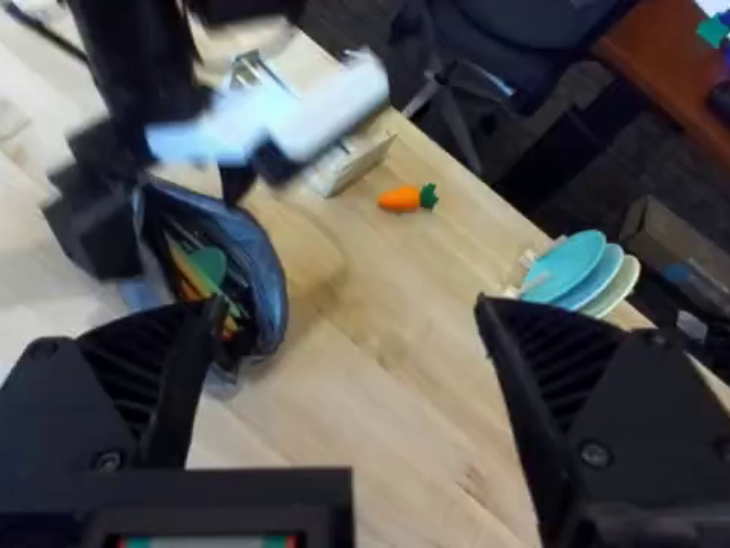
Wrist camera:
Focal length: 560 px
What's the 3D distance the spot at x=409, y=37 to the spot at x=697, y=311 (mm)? Somewhere around 1535 millimetres.
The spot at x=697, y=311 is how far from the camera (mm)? 2166 millimetres.
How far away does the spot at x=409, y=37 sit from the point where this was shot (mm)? Maybe 1506 millimetres.
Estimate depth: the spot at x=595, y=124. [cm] 147.9 centimetres.
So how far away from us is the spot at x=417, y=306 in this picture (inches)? 25.2 inches from the camera.
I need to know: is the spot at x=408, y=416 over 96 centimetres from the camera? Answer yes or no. No.
